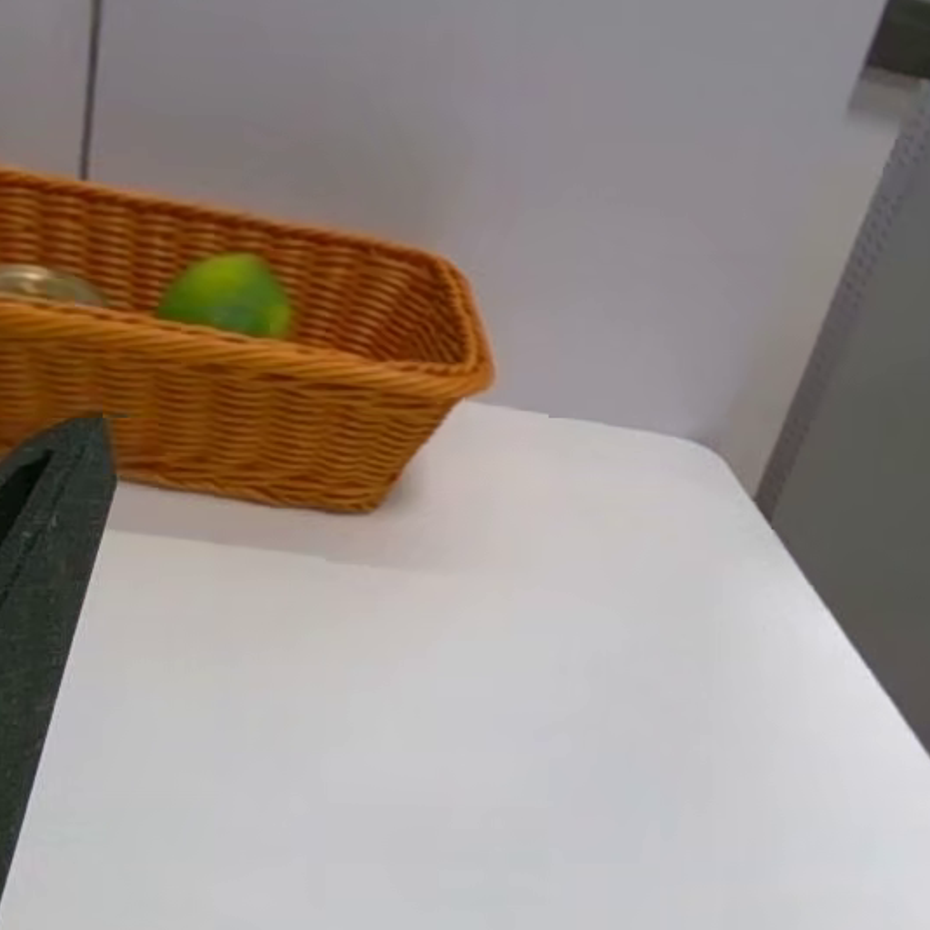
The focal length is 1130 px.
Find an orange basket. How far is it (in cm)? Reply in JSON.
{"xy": [263, 420], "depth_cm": 48.5}
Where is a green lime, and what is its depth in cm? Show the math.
Pixel: (223, 293)
Edges: (176, 279), (288, 302)
Size in pixels = √((288 - 176)² + (302 - 279)²) = 114 px
Real size ≈ 5.4 cm
Depth = focal length × real size / size in pixels = 1130 × 5.4 / 114 = 53.5 cm
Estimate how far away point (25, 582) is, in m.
0.092
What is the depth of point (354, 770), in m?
0.375
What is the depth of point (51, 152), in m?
0.593
